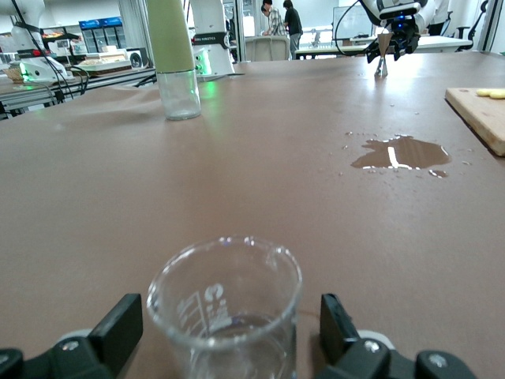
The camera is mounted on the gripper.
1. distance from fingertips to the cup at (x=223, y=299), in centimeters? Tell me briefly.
0.7 centimeters from the fingertips.
